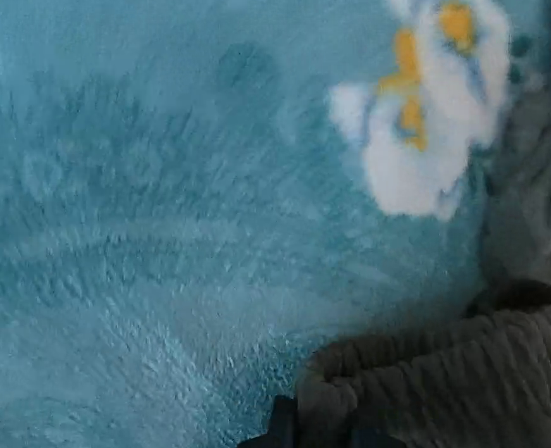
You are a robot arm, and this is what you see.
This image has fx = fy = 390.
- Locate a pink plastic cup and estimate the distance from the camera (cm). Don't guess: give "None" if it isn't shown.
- None
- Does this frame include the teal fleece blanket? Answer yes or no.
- Yes
